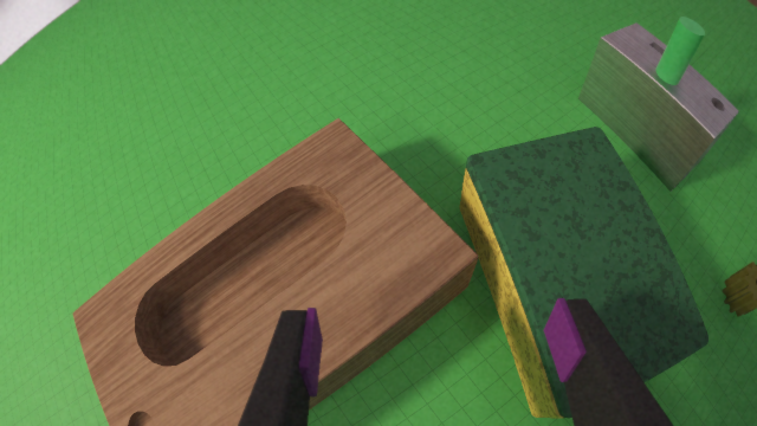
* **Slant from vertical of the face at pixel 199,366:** 90 degrees
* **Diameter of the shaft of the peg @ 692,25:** 14 mm
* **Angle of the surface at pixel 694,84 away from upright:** 90 degrees
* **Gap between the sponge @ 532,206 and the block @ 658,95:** 46 mm
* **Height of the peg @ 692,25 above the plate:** 33 mm
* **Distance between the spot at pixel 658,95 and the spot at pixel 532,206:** 101 mm
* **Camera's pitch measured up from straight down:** 29 degrees
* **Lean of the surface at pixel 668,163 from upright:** 0 degrees
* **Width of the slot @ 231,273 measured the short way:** 36 mm
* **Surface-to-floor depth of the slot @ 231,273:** 18 mm
